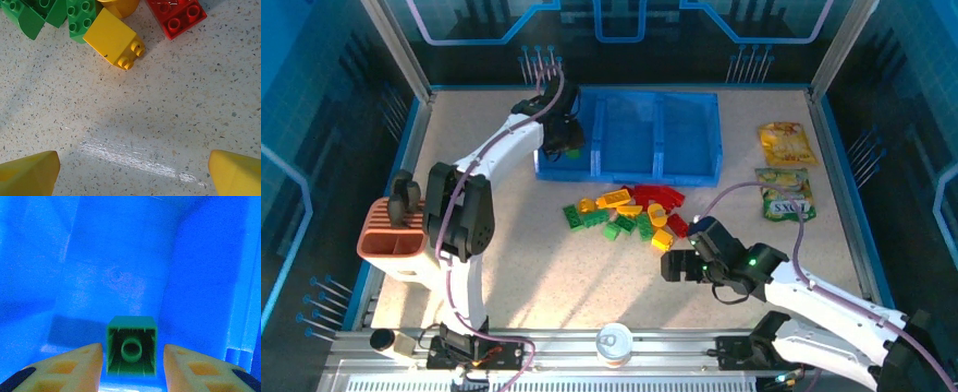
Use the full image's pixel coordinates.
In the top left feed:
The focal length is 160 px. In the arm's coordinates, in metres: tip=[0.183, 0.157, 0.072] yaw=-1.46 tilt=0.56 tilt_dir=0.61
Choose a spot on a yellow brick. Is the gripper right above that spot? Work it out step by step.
Yellow brick: pixel (114, 39)
Spot straight below the gripper: (152, 136)
Error right in the image ≈ -0.024 m
Error up in the image ≈ 0.085 m
Image right, in the arm's axes = (cos(yaw), sin(yaw)) = (cos(-1.46), sin(-1.46)) = (0.111, -0.994)
Image up, in the arm's axes = (-sin(yaw), cos(yaw)) = (0.994, 0.111)
Move = error right * image right + error up * image up = -0.024 * (0.111, -0.994) + 0.085 * (0.994, 0.111) = (0.082, 0.033) m
Goal = tip + move = (0.183, 0.157) + (0.082, 0.033) = (0.265, 0.190) m
Length of the move = sqrt(0.082^2 + 0.033^2) = 0.088 m
Lined up (within 0.02 m)? 0.088 >= 0.02, so no
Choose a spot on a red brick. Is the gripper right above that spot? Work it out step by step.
Red brick: pixel (177, 16)
Spot straight below the gripper: (152, 136)
Error right in the image ≈ 0.026 m
Error up in the image ≈ 0.103 m
Image right, in the arm's axes = (cos(yaw), sin(yaw)) = (cos(-1.46), sin(-1.46)) = (0.111, -0.994)
Image up, in the arm's axes = (-sin(yaw), cos(yaw)) = (0.994, 0.111)
Move = error right * image right + error up * image up = 0.026 * (0.111, -0.994) + 0.103 * (0.994, 0.111) = (0.105, -0.014) m
Goal = tip + move = (0.183, 0.157) + (0.105, -0.014) = (0.288, 0.143) m
Length of the move = sqrt(0.105^2 + (-0.014)^2) = 0.106 m
Lined up (within 0.02 m)? 0.106 >= 0.02, so no
